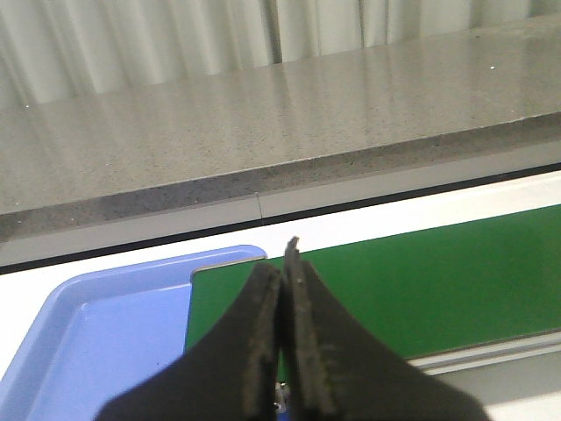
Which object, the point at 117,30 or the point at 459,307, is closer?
the point at 459,307

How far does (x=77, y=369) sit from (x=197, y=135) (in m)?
0.398

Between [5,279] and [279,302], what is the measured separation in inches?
24.72

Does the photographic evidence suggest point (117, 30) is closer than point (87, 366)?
No

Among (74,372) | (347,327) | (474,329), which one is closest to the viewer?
(347,327)

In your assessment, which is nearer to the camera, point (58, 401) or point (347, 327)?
point (347, 327)

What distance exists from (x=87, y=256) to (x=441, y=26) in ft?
3.288

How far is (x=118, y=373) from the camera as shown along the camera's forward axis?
1.411 feet

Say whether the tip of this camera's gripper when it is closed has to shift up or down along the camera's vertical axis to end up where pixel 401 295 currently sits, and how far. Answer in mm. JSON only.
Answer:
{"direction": "down", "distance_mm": 54}

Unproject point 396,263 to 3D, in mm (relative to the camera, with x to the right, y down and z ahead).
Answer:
(108, 66, 404)

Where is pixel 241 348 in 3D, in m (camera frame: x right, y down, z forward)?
(-0.006, 0.025, 0.071)

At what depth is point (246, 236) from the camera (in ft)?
1.972

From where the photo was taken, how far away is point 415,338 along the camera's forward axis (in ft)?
1.078

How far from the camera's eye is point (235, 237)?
60.3 centimetres

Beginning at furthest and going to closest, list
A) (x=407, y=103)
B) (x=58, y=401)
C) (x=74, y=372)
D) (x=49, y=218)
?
(x=407, y=103) → (x=49, y=218) → (x=74, y=372) → (x=58, y=401)

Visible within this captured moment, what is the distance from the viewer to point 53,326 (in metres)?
0.476

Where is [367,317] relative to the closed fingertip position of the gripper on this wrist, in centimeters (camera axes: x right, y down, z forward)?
(7.1, 6.9, 23.9)

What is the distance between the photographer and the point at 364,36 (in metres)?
1.107

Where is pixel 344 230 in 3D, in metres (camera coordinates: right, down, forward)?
(0.086, 0.050, 0.582)

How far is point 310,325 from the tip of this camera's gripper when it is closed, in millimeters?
39

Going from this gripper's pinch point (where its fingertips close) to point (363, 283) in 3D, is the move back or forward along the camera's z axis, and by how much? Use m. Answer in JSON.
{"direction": "forward", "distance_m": 0.272}

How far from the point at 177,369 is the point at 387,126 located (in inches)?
24.04

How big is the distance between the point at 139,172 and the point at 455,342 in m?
0.466

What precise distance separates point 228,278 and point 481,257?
23.4cm

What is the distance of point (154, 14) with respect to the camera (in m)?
1.016

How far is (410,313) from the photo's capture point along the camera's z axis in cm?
35.0

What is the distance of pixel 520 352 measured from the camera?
31.8cm
